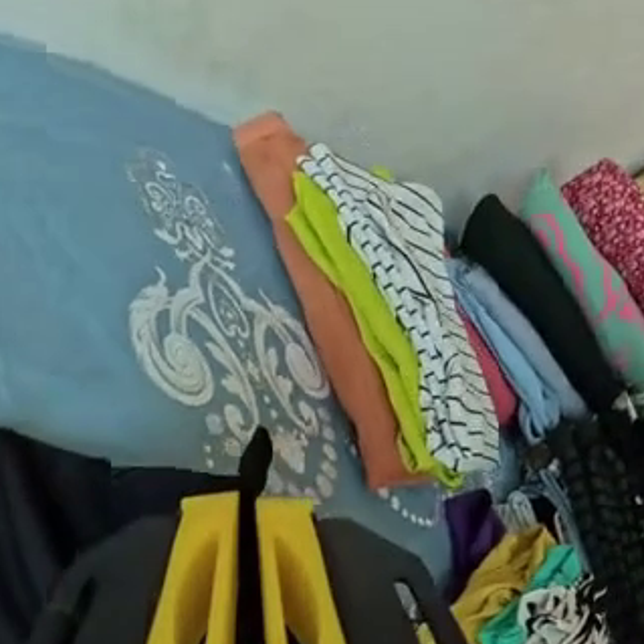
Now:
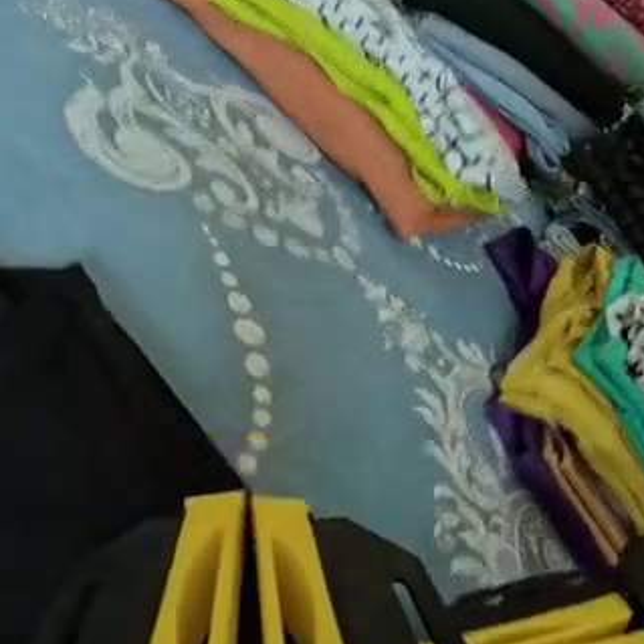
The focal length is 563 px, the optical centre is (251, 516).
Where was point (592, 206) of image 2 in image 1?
[557, 484]
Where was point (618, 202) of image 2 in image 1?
[580, 488]
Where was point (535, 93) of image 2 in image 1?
[543, 365]
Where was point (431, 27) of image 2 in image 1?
[474, 280]
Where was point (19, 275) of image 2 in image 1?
[52, 456]
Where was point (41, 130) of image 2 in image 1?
[107, 315]
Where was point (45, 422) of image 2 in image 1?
[30, 592]
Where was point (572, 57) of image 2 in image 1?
[586, 344]
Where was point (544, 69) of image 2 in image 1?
[557, 348]
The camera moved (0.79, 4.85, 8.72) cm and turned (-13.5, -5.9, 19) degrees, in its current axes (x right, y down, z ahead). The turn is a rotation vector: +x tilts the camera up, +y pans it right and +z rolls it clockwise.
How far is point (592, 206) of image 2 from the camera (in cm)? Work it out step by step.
Same point in image 1: (557, 484)
Lens distortion: too large to triangulate
Depth: about 78.3 cm
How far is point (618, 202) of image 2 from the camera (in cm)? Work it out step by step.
Same point in image 1: (580, 488)
Lens distortion: too large to triangulate
Depth: about 73.7 cm
